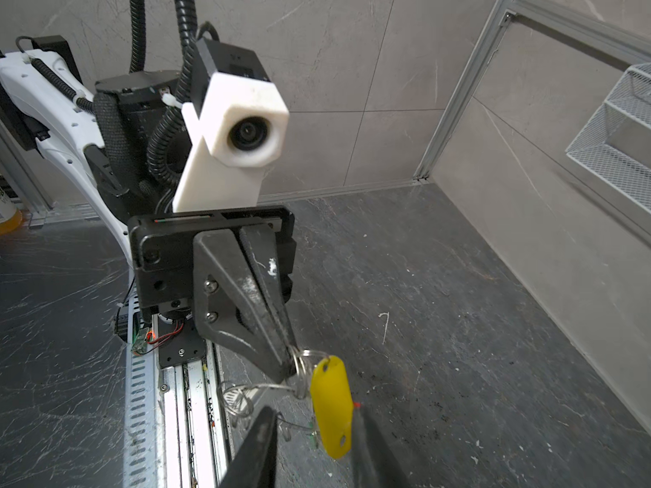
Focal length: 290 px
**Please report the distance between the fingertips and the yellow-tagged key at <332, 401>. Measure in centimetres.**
3.7 cm

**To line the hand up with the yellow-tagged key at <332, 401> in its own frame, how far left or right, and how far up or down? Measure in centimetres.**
right: 0.9 cm, then down: 2.6 cm

